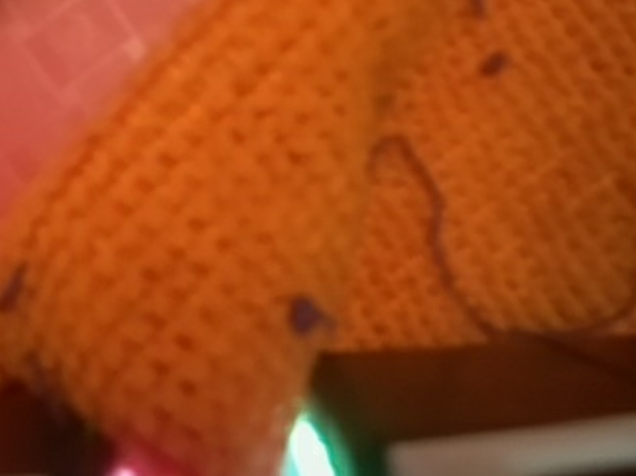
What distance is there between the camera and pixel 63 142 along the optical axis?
6.0 cm

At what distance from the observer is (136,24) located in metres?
0.061

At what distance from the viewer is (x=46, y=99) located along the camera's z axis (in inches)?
2.35

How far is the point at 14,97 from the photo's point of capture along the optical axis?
0.059 meters
